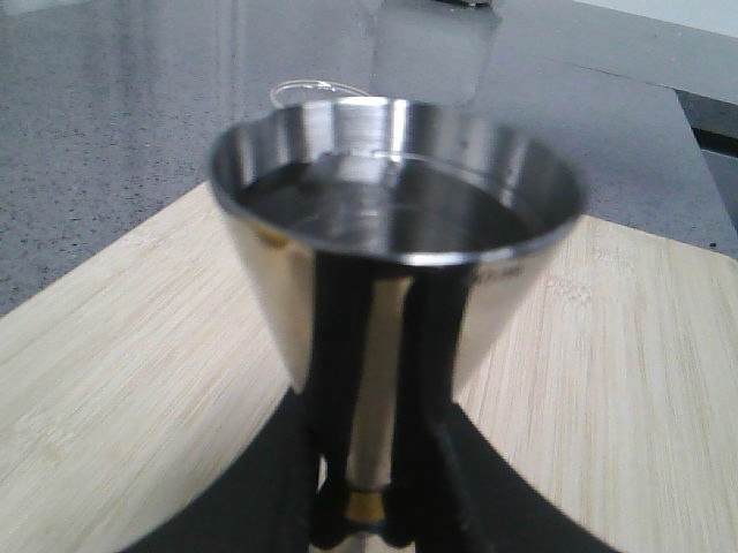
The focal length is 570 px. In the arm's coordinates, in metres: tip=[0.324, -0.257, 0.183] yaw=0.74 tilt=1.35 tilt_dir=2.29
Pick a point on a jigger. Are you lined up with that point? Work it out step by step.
Jigger: pixel (396, 225)
Where the gripper would land if lowered vertically: (367, 414)
Gap right in the image ≈ 0.000 m
Gap up in the image ≈ 0.008 m
Image right, in the arm's axes = (cos(yaw), sin(yaw)) = (cos(0.74), sin(0.74)) = (0.738, 0.674)
Image up, in the arm's axes = (-sin(yaw), cos(yaw)) = (-0.674, 0.738)
Move = gap right × image right + gap up × image up = 0.000 × (0.738, 0.674) + 0.008 × (-0.674, 0.738) = (-0.005, 0.006) m
New position = tip + move = (0.324, -0.257) + (-0.005, 0.006) = (0.319, -0.251) m
Length of the move = √((-0.005)² + 0.006²) = 0.008 m
Lined up (within 0.02 m)? 0.008 < 0.02, so yes
